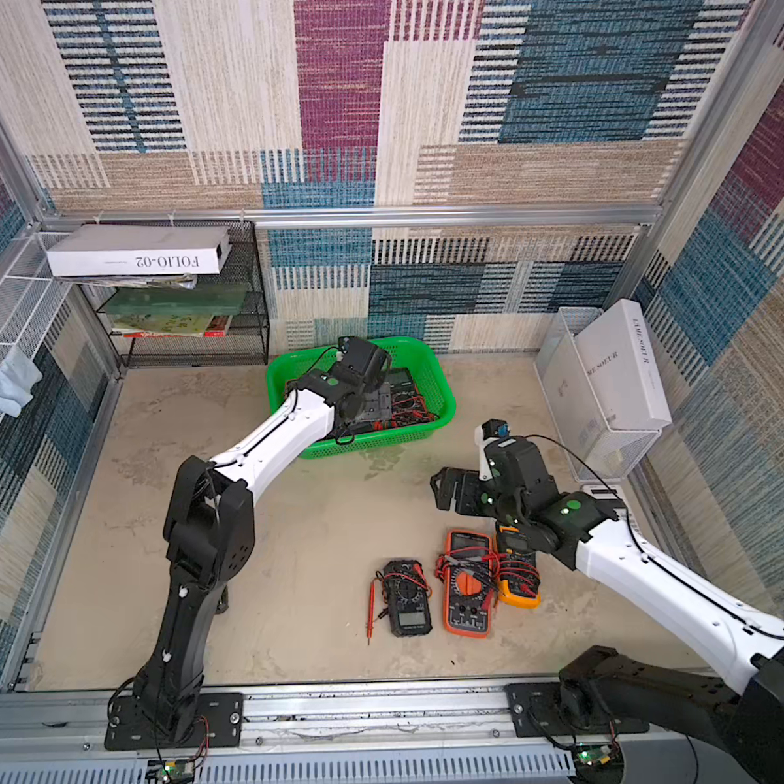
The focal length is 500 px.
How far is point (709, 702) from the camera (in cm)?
49.1
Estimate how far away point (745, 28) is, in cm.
74.8
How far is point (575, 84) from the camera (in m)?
0.803
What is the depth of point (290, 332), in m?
1.213
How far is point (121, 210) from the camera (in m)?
0.947
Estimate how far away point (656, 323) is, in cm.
101.8
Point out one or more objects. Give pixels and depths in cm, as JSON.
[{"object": "yellow multimeter", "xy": [519, 575], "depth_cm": 84.2}, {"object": "clear plastic bin", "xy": [596, 451], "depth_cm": 95.0}, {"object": "white folio box", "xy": [81, 246], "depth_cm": 84.9}, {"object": "black clamp multimeter", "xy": [406, 581], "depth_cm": 83.9}, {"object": "black wire shelf", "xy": [165, 294], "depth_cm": 101.5}, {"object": "green book on shelf", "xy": [132, 303], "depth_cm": 98.3}]
